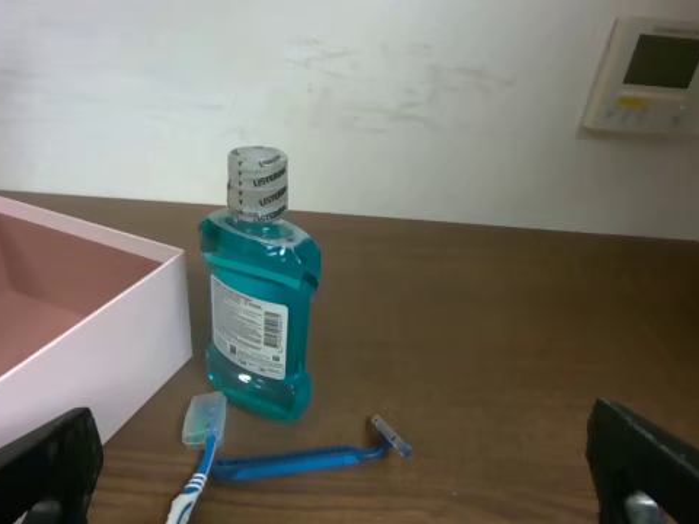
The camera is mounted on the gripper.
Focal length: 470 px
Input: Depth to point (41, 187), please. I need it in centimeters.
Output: It's roughly 58.9 cm from the lens.
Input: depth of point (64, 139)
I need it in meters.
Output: About 0.560 m.
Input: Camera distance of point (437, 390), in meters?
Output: That's 0.360 m.
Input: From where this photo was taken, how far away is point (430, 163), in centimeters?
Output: It's roughly 60.9 cm from the lens.
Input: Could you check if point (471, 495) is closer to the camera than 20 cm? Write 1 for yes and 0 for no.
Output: 0
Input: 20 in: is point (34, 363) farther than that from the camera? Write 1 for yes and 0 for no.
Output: 0
